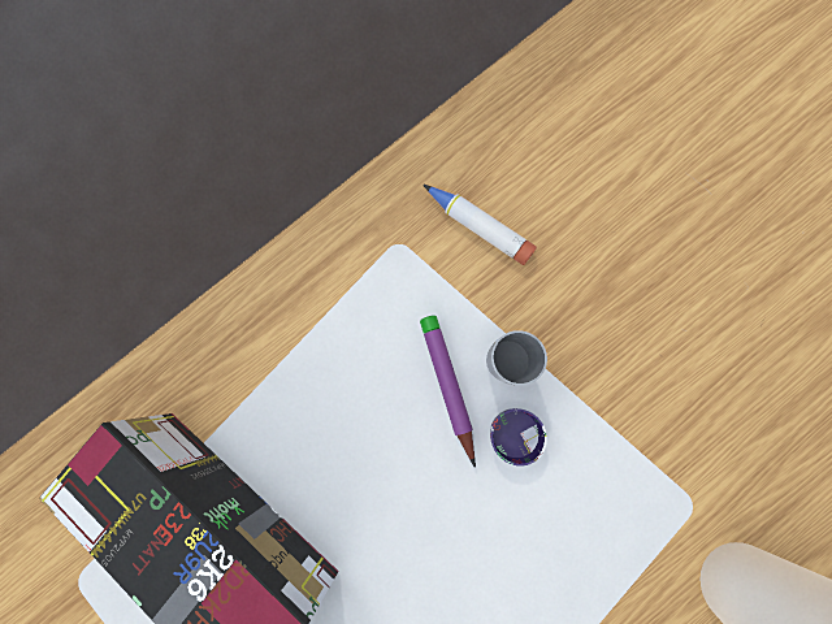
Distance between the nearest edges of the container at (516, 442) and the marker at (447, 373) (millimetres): 11
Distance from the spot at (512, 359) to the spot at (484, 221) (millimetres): 95
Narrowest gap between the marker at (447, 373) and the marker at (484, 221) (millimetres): 63
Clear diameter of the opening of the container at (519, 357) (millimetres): 28
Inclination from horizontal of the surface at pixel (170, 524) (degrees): 0
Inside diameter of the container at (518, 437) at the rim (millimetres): 31
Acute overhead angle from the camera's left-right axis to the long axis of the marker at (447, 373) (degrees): 73
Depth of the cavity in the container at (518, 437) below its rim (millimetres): 13
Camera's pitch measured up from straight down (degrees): 10
